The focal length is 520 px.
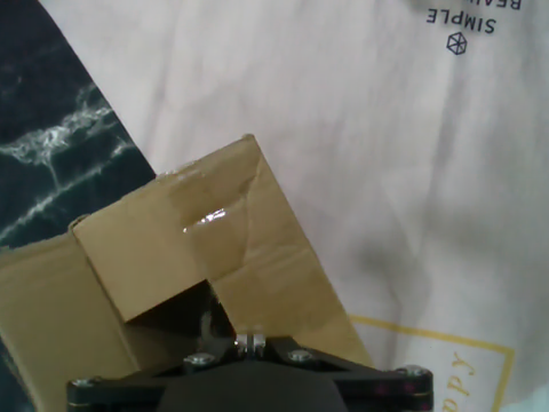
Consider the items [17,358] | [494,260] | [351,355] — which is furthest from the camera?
[494,260]

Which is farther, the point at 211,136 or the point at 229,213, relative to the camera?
the point at 211,136

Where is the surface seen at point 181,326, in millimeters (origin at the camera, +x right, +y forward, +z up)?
(-58, 321, -75)

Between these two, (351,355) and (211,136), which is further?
(211,136)

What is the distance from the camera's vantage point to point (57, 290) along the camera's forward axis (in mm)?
243

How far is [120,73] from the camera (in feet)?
1.333

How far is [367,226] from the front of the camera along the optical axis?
1.316ft

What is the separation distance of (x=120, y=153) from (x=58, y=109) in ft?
0.201

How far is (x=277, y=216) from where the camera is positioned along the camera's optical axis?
25.5cm

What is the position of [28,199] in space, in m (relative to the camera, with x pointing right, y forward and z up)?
(-0.195, 0.405, 0.005)

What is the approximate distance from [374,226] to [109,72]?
24.1 centimetres

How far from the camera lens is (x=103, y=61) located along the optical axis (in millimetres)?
407

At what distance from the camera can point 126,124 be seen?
405 mm

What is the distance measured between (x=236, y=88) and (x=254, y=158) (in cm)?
16.5

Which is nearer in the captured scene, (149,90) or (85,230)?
(85,230)

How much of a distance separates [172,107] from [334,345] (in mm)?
238

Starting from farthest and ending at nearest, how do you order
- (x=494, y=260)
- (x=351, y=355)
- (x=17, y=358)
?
(x=494, y=260), (x=351, y=355), (x=17, y=358)

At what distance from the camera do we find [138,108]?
0.405m

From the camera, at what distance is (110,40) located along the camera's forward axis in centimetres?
40.7

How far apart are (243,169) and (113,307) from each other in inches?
3.85

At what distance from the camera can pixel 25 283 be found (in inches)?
9.13

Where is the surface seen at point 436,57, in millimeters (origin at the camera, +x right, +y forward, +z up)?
(125, 403, 114)

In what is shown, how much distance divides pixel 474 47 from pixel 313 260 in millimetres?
246
